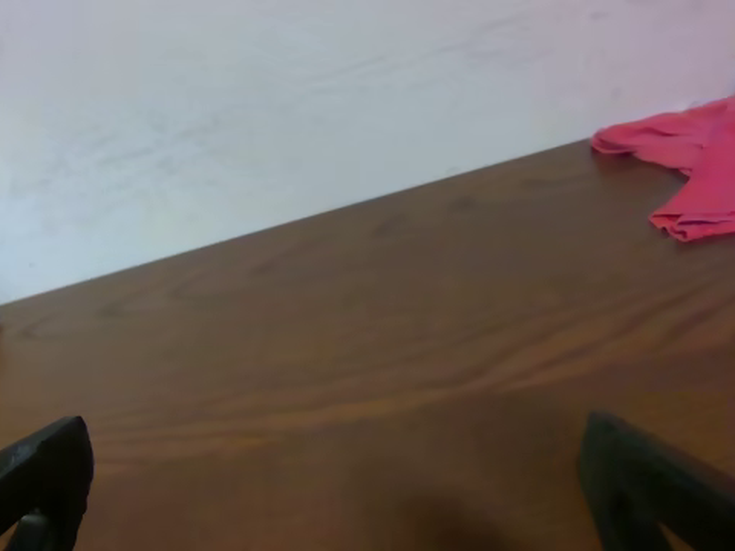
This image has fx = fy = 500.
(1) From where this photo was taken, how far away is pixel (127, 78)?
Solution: 0.504 m.
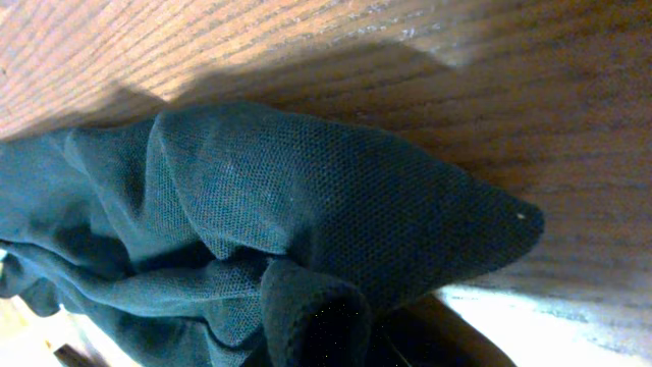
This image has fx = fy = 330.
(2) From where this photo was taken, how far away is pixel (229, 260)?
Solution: 0.102 m.
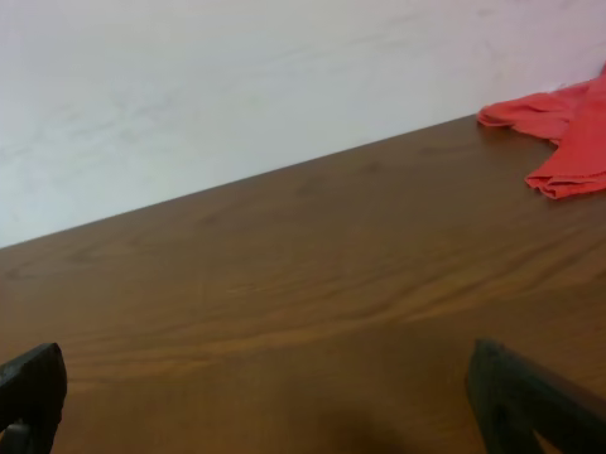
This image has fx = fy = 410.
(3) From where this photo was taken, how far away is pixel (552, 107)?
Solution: 0.482 m.
